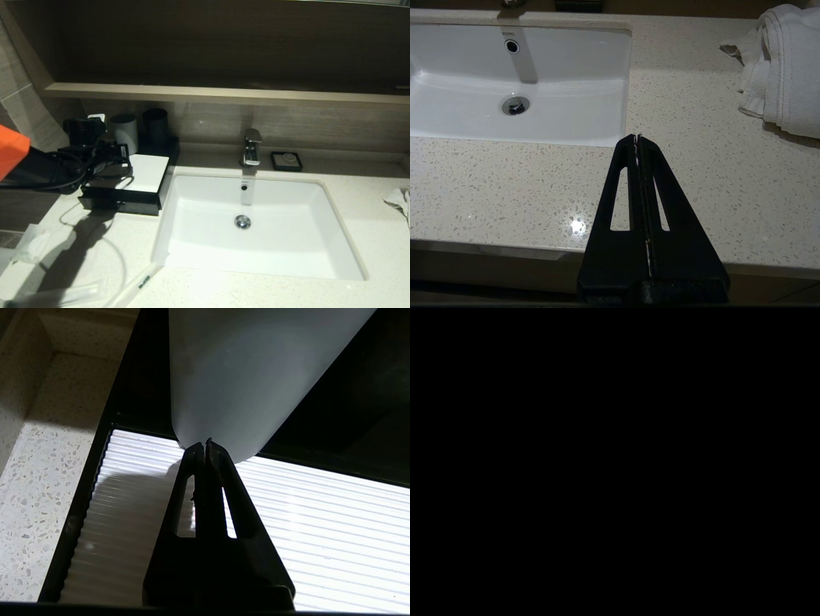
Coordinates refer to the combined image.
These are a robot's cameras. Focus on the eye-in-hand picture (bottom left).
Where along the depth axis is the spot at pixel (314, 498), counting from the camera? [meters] Depth: 0.187 m.
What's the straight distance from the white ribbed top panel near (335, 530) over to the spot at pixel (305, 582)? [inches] About 1.5 in apart.
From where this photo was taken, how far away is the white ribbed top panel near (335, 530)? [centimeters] Roughly 18.1 cm.
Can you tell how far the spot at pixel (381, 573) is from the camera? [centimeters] Roughly 17.2 cm from the viewpoint.
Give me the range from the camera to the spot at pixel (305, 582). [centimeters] That's 16.7 cm.
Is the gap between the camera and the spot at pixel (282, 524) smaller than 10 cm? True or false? false
